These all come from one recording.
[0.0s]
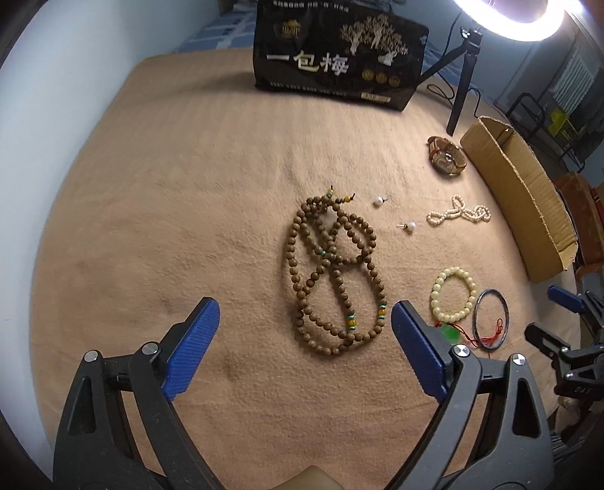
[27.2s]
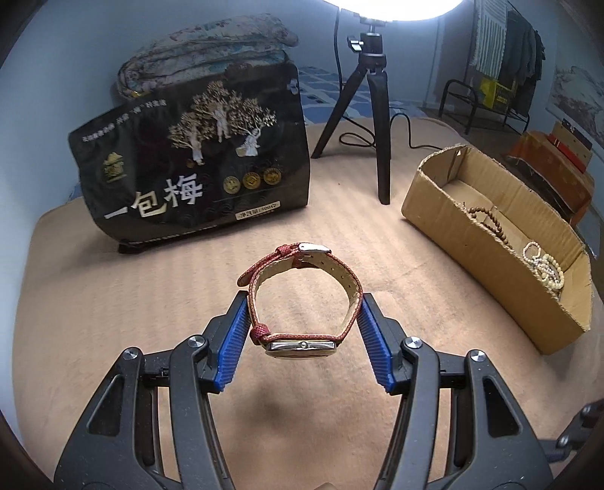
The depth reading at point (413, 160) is 34 cm.
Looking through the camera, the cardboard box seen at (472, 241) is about 17 cm away.
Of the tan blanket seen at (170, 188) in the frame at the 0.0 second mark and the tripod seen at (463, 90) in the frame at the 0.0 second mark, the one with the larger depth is the tripod.
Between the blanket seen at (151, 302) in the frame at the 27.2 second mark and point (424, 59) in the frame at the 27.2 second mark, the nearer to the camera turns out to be the blanket seen at (151, 302) in the frame at the 27.2 second mark.
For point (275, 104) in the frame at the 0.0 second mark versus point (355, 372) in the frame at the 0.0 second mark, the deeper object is point (275, 104) in the frame at the 0.0 second mark.
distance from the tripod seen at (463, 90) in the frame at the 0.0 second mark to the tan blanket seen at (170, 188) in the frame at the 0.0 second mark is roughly 44 cm
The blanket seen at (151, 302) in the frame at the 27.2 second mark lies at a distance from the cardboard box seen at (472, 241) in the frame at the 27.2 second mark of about 29 cm.
